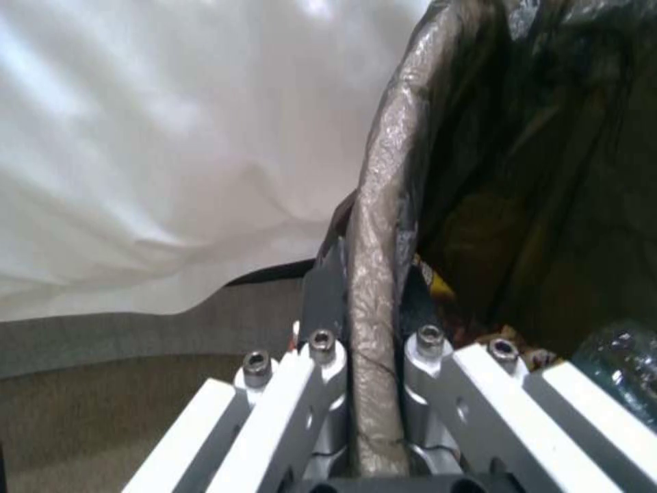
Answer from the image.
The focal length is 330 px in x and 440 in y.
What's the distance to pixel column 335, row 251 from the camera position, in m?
roughly 0.132 meters
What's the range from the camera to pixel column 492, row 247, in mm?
roughly 223 millimeters
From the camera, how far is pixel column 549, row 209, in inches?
roughly 8.0 inches
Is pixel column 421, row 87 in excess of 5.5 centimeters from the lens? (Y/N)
Y
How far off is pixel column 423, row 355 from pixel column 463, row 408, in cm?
roughly 1.6 centimeters
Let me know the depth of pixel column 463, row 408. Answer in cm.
roughly 8.4 centimeters
